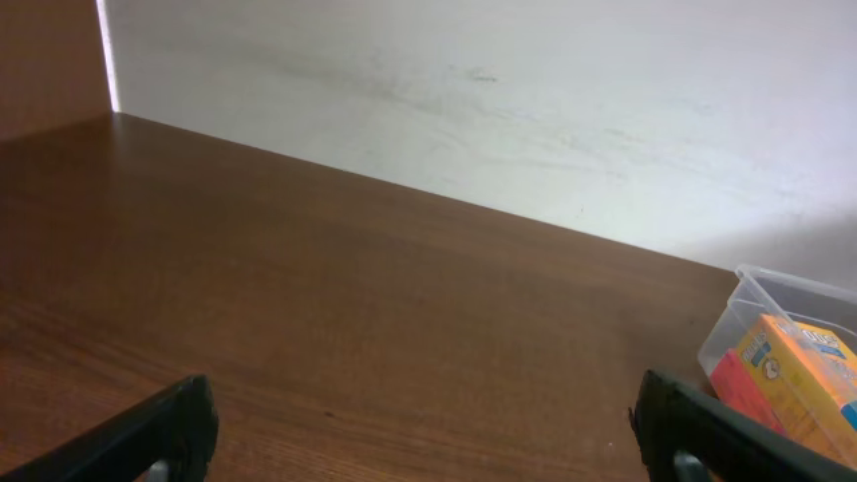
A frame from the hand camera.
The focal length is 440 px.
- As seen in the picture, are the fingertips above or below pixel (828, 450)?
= above
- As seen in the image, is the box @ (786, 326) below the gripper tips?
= no
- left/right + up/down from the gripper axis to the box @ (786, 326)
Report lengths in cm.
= 27.1 to the right, then 12.9 down
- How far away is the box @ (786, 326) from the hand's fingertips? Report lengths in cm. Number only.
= 35.9
